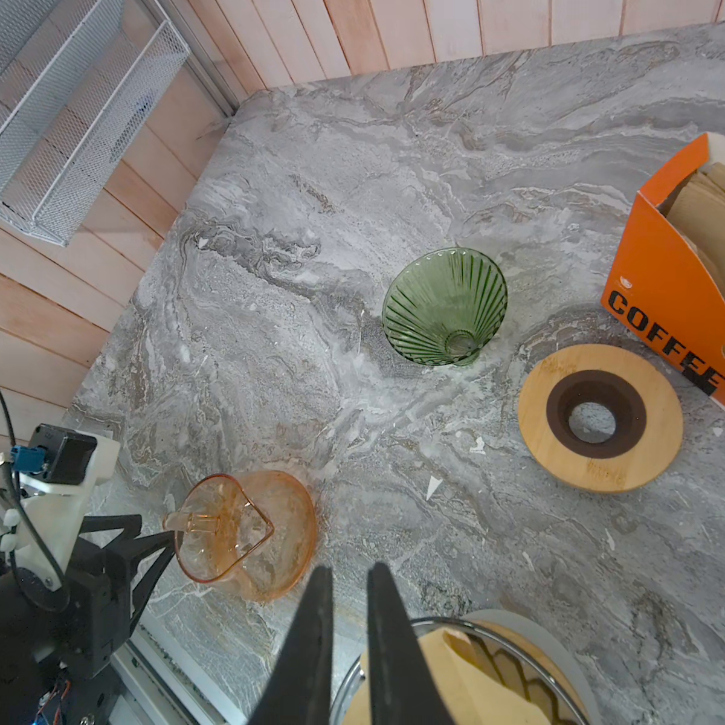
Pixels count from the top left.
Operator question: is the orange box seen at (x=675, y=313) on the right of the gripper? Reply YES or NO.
YES.
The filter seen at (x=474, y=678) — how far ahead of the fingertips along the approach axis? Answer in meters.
About 0.020 m.
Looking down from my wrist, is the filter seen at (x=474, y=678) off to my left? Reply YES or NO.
NO.
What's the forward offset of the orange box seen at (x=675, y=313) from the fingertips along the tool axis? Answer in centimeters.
About 18.1 cm.
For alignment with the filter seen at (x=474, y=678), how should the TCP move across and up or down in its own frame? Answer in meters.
0.047 m right and 0.078 m down.
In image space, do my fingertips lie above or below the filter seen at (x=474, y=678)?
Above.
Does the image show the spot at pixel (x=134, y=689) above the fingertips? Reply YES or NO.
NO.
